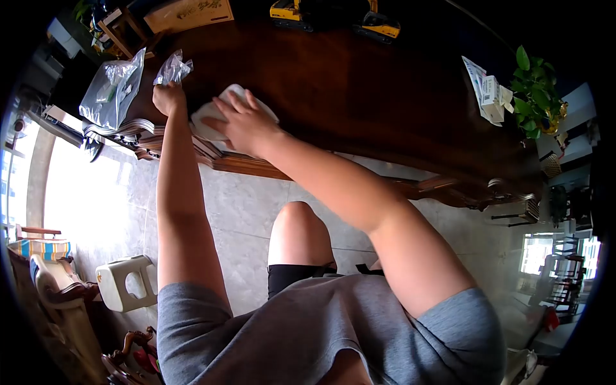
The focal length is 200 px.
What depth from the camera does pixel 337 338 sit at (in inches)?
6.47

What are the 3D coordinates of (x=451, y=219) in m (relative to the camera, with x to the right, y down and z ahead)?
(0.862, 0.165, 0.910)

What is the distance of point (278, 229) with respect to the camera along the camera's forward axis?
0.577 m

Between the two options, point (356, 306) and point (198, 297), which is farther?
point (356, 306)

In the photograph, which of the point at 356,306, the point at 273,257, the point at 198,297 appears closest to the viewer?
the point at 198,297

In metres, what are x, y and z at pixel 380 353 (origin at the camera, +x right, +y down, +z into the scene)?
(0.082, 0.175, 0.145)

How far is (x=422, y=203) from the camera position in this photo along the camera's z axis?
35.40 inches

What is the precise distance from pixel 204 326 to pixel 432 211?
1107 millimetres

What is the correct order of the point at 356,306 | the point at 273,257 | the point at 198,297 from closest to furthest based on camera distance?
the point at 198,297 → the point at 356,306 → the point at 273,257

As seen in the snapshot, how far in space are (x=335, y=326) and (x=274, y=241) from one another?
1.337 ft

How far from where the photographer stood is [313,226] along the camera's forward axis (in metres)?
0.577

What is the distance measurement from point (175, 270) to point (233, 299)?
764 mm

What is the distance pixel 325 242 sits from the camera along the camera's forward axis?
59.1 cm

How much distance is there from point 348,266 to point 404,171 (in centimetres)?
49.2

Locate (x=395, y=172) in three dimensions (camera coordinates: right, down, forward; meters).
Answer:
(0.391, -0.079, 0.786)

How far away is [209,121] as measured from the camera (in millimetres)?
351

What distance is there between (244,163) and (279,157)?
0.451m

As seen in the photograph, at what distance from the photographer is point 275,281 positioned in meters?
0.545

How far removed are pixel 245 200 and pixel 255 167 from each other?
0.208 m

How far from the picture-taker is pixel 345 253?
33.41 inches

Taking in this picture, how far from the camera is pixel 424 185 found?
2.127 ft

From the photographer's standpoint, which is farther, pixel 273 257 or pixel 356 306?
pixel 273 257
